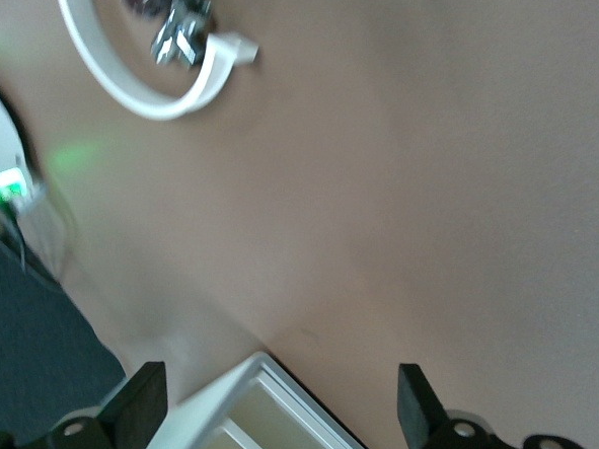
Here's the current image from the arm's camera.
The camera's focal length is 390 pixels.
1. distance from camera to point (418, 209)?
27.6 cm.
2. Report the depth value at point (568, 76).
19.9 cm.
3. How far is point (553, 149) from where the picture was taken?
21.7 cm.
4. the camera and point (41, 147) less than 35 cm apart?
No.
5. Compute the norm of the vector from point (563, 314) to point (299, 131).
22.4 cm.
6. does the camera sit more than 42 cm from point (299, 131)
No.
